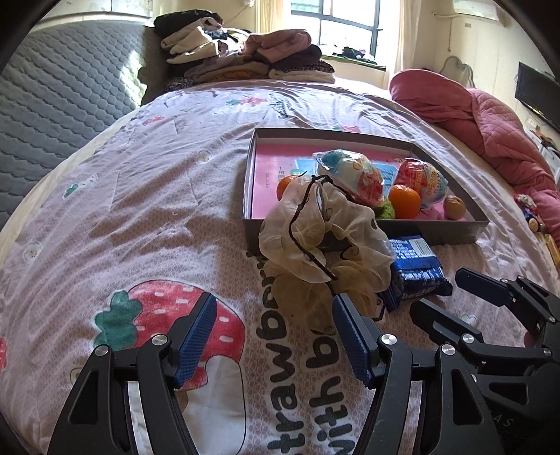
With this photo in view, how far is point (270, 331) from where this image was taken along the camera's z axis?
129mm

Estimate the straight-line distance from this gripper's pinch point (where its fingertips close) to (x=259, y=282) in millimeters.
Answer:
29

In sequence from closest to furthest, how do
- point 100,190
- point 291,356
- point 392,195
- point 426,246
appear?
point 291,356 → point 426,246 → point 392,195 → point 100,190

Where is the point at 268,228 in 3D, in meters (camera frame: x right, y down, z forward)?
(-0.005, -0.007, 0.130)

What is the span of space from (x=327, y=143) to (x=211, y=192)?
213 millimetres

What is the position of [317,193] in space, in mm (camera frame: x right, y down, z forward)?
(27, -31, 138)

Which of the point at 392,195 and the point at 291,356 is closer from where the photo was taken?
the point at 291,356

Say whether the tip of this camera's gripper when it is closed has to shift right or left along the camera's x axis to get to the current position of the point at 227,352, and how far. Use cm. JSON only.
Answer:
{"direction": "left", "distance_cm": 3.0}

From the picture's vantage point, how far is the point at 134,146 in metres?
0.332

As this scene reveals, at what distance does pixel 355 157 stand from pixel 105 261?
25.2 centimetres

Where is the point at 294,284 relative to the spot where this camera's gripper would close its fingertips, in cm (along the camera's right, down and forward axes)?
(1.2, -0.6, 0.6)

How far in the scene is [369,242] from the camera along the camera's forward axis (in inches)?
5.19

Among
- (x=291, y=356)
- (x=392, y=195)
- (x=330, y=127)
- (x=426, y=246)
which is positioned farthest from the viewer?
(x=330, y=127)

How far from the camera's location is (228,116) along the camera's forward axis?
0.420m

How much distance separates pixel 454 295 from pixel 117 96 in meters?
1.105

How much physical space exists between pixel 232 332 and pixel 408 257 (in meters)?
0.139

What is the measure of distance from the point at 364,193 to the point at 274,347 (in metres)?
0.134

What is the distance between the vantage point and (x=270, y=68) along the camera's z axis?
92.6 centimetres

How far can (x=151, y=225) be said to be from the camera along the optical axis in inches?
7.84

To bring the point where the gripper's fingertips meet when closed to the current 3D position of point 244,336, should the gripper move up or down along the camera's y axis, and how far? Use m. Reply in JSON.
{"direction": "down", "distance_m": 0.026}

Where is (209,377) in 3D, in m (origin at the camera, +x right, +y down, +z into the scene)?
(-0.040, 0.083, 0.107)

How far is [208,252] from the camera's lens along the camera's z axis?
0.593 feet

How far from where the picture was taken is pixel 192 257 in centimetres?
17.7

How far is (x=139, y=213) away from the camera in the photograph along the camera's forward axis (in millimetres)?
206

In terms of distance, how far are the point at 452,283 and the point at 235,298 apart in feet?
0.631

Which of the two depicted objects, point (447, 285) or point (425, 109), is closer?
point (447, 285)

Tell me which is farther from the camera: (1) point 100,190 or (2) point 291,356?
(1) point 100,190
